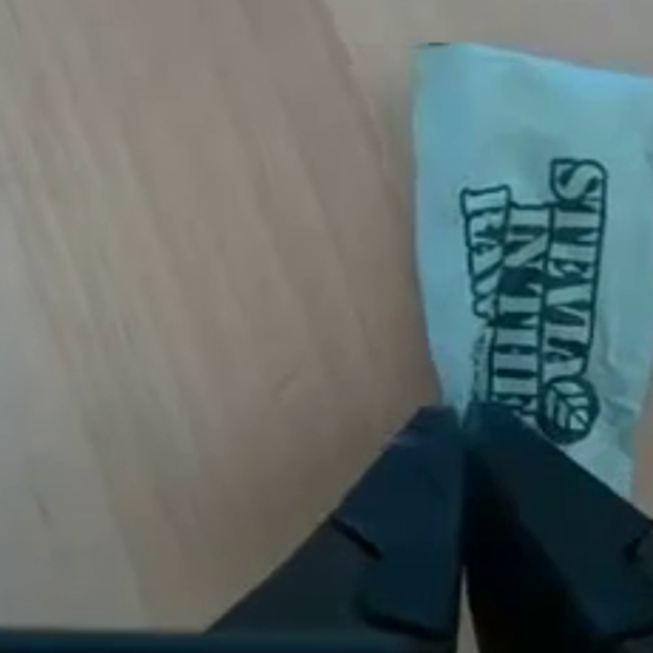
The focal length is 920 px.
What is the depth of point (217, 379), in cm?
10.6
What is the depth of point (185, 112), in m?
0.107
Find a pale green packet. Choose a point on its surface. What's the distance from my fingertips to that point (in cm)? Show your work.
Where the fingertips would meet: pixel (430, 451), depth: about 11.0 cm
Pale green packet: pixel (549, 137), depth: about 10.1 cm
Ahead = object depth - fingertip depth = 10.1 - 11.0 = -0.9 cm
Right of the fingertips: about 1.2 cm
Down from the fingertips: about -3.6 cm
Total distance = sqrt(ahead^2 + right^2 + down^2) = sqrt((-0.9)^2 + 1.2^2 + (-3.6)^2) = 3.9 cm
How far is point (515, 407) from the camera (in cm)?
10.0
